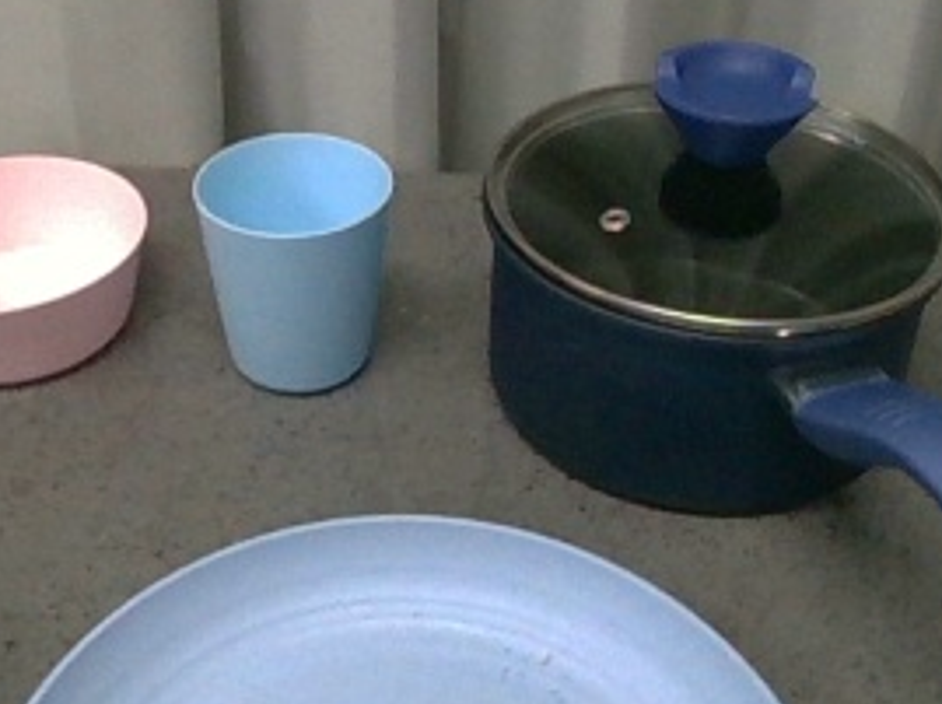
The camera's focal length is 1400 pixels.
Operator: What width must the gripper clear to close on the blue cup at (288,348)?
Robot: 6.7 cm
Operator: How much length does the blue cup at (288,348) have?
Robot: 10.5 cm
